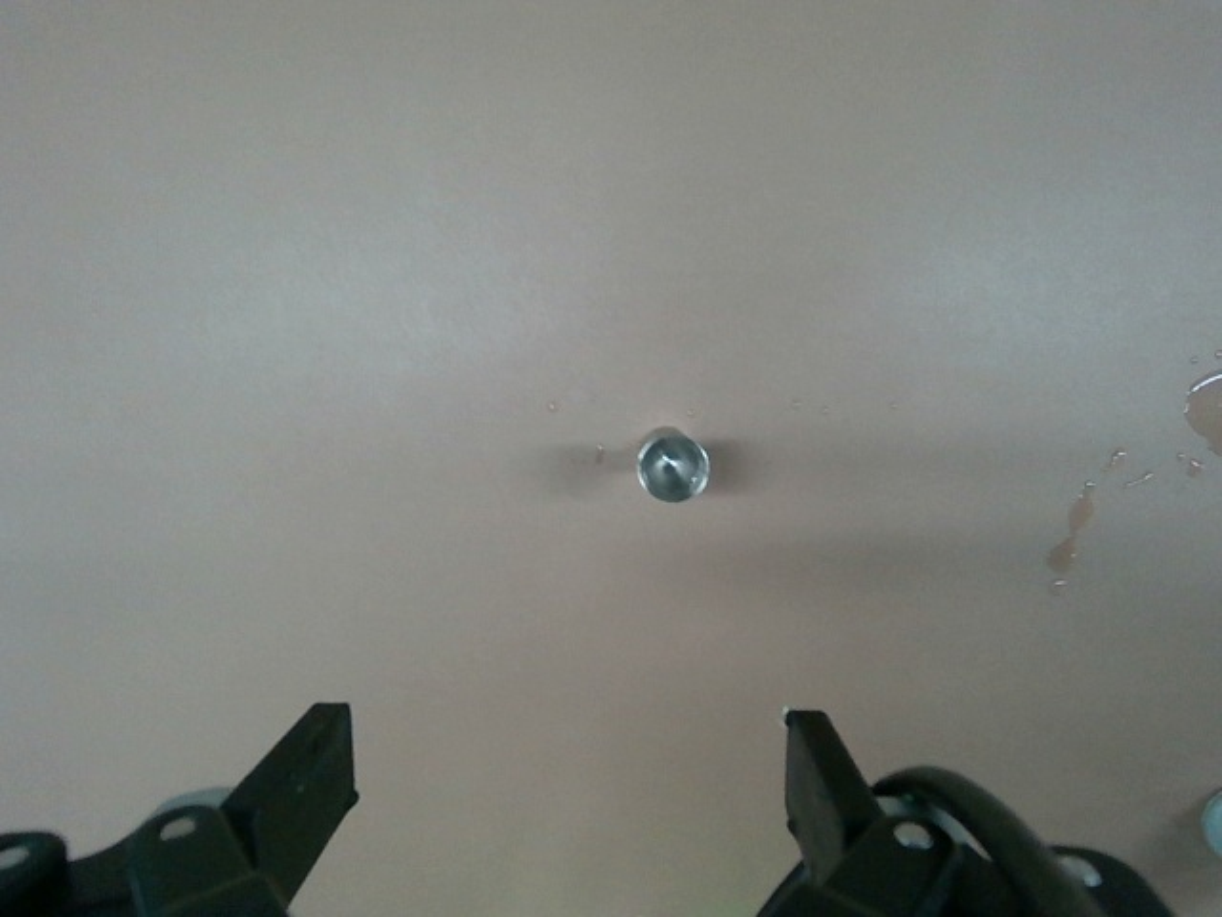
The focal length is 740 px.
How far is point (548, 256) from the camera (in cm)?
60.0
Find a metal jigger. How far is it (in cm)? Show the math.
Position in the image: (669, 467)
Edge pixels: (673, 428), (673, 503)
Span in the image = 503 − 428 = 75 px
Actual span ≈ 5.1 cm
Distance from the camera = focal length × actual span ÷ span in the image = 740 × 5.1 ÷ 75 = 50.3 cm
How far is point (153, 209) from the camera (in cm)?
59.7
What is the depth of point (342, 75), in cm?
58.2
